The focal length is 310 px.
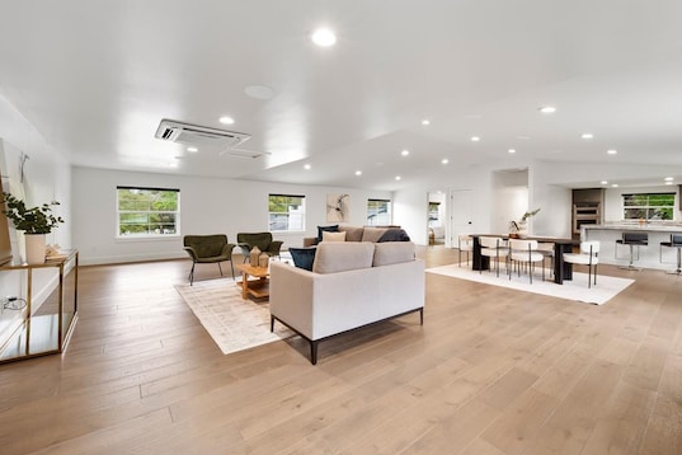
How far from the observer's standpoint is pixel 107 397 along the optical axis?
7.10 ft

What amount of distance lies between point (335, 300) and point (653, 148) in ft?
18.4

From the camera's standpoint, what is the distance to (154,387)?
89.4 inches

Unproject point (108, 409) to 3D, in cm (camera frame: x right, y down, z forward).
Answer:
(-139, 110, 203)

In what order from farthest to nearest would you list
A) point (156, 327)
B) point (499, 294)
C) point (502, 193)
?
point (502, 193) → point (499, 294) → point (156, 327)

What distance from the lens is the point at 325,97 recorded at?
276 cm

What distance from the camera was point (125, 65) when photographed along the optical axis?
7.32ft

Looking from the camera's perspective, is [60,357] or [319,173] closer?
[60,357]

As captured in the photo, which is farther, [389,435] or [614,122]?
[614,122]

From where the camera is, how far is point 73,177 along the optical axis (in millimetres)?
7288

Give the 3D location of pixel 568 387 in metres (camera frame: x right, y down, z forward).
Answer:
(1.59, 1.11, 2.08)

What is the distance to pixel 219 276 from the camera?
19.5ft

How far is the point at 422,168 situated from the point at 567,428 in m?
8.24

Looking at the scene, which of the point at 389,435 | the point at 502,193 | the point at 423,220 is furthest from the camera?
the point at 423,220

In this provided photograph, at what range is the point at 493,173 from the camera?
8.84m

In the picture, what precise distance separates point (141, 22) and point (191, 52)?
0.35m

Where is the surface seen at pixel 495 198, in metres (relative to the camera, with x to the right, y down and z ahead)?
(4.64, -0.86, 8.91)

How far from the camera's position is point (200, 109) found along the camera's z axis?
3176 millimetres

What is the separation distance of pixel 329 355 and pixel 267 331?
83 centimetres

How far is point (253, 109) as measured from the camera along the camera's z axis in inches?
125

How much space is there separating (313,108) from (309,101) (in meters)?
0.21

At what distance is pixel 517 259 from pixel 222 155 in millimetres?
5475

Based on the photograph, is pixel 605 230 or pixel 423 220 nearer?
pixel 605 230
